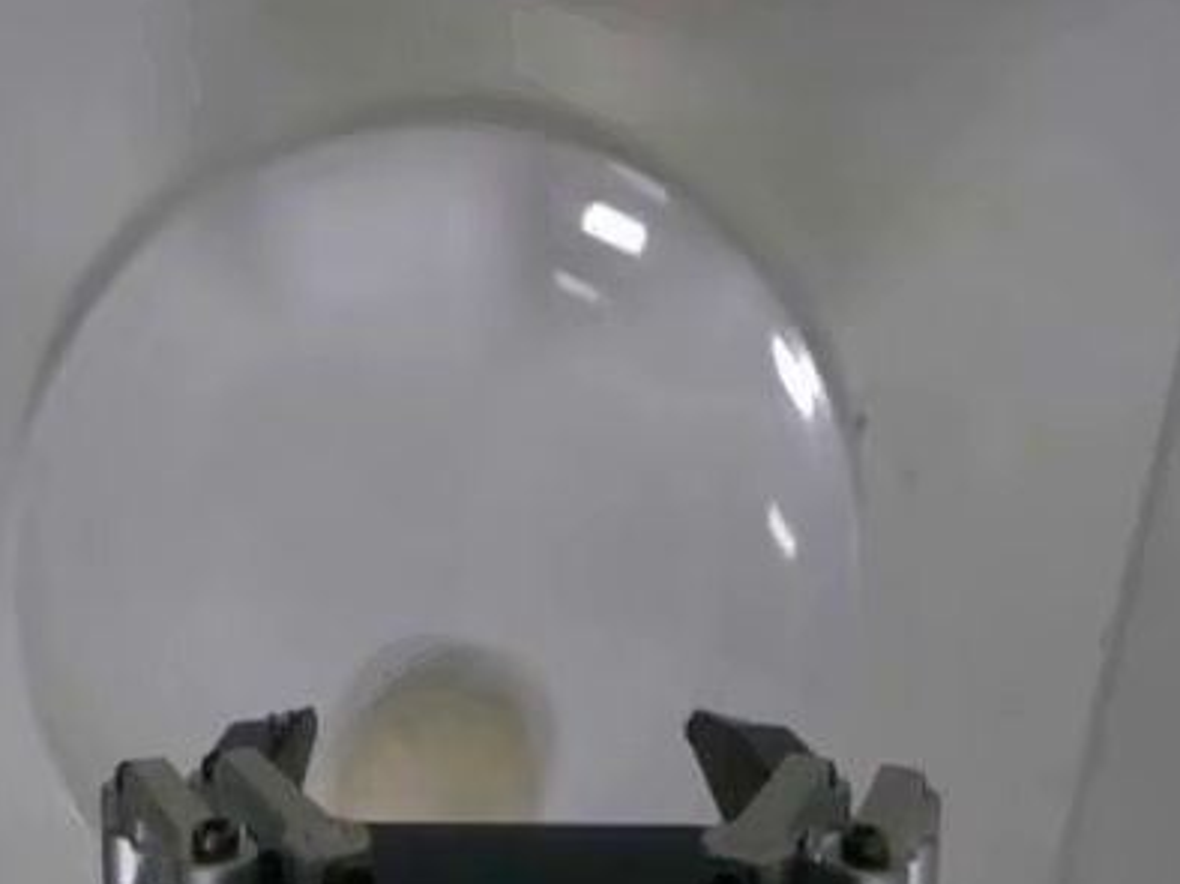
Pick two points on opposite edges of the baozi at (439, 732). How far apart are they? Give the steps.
True size ~ 7.8 cm
Edges: (342, 732), (543, 732)
Size in the image = 543 - 342 = 201 px
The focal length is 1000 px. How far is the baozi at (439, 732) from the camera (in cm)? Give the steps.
Depth = focal length * true size / size in the image = 1000 * 7.8 / 201 = 38.8 cm
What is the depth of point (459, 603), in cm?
38.0
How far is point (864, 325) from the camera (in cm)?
40.6
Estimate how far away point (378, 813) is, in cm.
37.5
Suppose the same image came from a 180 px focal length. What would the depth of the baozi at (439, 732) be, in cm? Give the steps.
Depth = focal length * true size / size in the image = 180 * 7.8 / 201 = 7.0 cm
